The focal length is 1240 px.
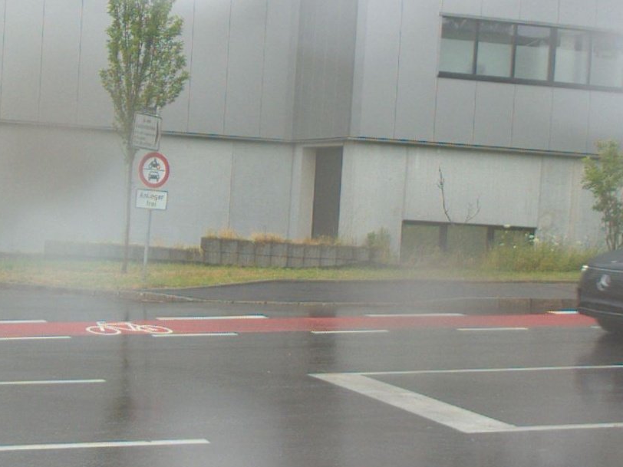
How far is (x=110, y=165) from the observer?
108ft

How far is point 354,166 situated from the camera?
2957cm

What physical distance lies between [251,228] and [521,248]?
32.6 feet

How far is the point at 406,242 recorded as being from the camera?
1326 inches

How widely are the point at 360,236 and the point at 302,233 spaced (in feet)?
14.1

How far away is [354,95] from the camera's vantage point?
1152 inches

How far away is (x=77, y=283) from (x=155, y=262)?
21.9 feet

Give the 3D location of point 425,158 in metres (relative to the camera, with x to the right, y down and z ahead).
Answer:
(2.72, -1.73, 30.06)

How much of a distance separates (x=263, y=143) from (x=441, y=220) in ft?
20.0

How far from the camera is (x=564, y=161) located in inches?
1224

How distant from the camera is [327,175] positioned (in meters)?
33.0

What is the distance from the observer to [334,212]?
106 feet

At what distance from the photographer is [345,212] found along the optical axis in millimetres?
29997

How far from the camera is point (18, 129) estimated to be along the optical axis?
3209cm

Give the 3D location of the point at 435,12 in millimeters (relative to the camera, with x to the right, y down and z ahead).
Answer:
(2915, -5002, 29750)

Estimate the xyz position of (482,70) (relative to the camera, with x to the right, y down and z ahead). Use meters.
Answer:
(4.10, -3.76, 30.36)
